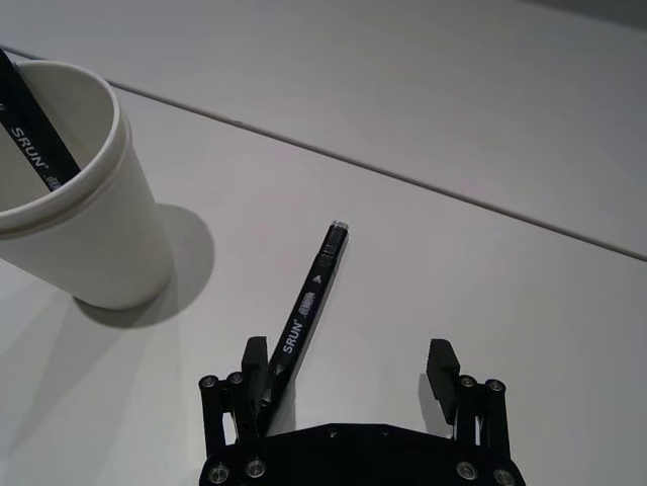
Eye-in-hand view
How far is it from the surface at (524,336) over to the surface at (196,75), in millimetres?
362 mm
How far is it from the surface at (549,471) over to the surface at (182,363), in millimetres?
217 mm
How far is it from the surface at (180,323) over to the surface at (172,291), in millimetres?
25 mm
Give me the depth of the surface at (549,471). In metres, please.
0.215 m
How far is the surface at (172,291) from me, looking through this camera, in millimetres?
265 mm
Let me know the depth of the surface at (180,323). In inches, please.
10.0 in
